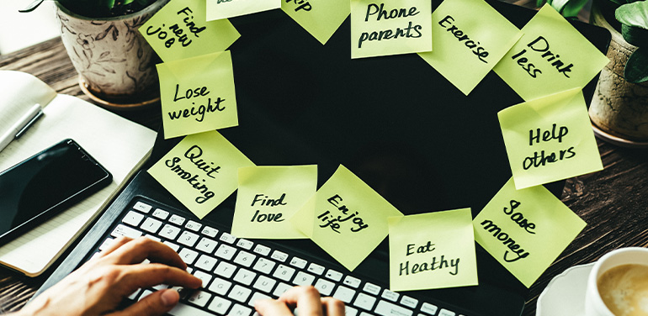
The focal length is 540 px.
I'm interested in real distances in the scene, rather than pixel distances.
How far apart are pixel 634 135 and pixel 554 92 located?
258mm

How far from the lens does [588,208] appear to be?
701 millimetres

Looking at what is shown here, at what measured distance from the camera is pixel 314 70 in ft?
2.06

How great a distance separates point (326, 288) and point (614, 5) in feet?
1.63

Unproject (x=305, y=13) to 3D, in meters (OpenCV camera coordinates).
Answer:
(-0.02, -0.17, 0.62)

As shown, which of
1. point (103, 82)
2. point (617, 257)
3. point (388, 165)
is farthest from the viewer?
point (103, 82)

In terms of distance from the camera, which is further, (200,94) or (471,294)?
(200,94)

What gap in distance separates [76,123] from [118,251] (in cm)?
29

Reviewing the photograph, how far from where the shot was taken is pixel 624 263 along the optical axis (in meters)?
0.53

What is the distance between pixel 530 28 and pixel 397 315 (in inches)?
12.8

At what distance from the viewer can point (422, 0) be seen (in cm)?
59

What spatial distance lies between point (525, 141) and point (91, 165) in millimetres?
543

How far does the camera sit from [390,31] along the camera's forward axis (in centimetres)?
60

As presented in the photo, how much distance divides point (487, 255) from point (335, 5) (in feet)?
1.06

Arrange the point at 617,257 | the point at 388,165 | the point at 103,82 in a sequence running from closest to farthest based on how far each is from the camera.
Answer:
the point at 617,257 → the point at 388,165 → the point at 103,82

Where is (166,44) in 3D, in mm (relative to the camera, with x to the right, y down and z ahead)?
(-196, -141, 675)

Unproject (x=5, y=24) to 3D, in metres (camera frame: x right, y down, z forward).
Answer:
(-0.80, -0.33, 1.36)

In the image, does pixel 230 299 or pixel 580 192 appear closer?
pixel 230 299

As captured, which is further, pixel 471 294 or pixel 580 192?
pixel 580 192

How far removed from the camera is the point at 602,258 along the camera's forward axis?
0.52 m

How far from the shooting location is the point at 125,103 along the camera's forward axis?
819 mm

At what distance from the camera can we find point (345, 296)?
0.58 metres

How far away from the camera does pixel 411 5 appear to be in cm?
59
